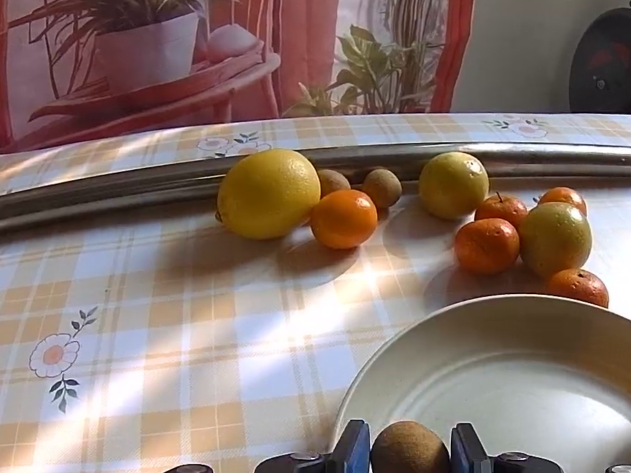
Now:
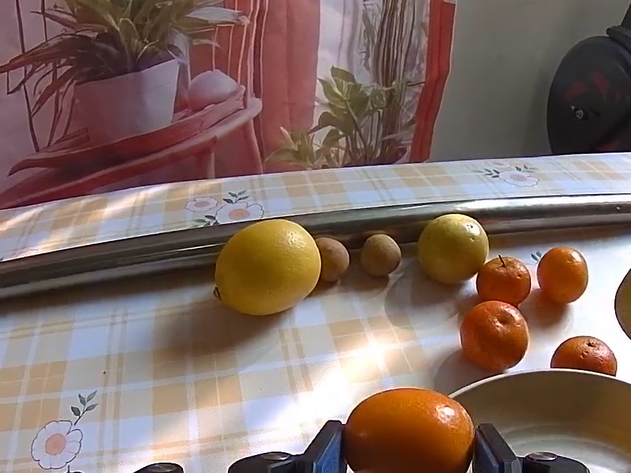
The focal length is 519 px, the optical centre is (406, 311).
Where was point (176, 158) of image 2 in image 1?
[194, 108]
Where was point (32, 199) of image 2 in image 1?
[51, 143]
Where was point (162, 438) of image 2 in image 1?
[155, 349]
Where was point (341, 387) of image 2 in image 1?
[333, 307]
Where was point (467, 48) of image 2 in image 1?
[490, 15]
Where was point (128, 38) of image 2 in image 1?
out of view
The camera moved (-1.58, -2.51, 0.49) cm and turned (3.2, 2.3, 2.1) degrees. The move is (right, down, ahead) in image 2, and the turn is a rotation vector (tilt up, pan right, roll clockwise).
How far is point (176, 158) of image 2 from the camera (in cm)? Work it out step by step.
Match in image 1: (194, 108)
Lens distortion: too large to triangulate
Depth by eye ≈ 60.5 cm
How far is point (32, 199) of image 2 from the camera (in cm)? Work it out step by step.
Match in image 1: (51, 143)
Lens distortion: too large to triangulate
Depth by eye ≈ 46.8 cm
